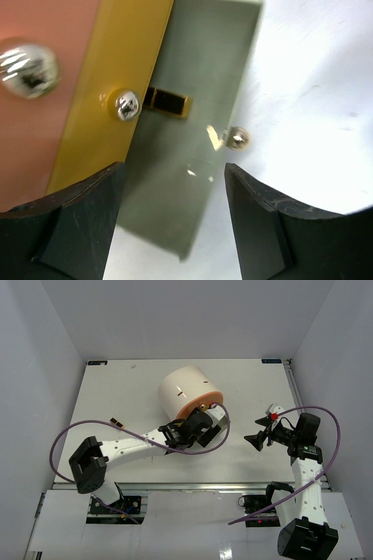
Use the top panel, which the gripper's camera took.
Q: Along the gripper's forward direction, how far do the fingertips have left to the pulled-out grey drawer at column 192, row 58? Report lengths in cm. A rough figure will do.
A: Estimated 14 centimetres.
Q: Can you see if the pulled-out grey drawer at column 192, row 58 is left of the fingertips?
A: nope
